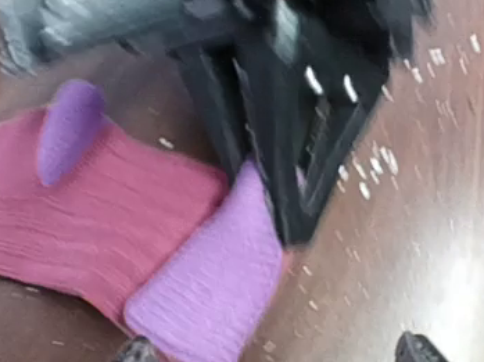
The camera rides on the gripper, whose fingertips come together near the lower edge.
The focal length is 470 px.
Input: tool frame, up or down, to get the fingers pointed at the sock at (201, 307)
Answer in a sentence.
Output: Move down.
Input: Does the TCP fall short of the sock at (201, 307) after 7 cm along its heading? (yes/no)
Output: no
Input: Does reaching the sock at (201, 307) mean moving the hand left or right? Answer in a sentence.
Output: That's left.
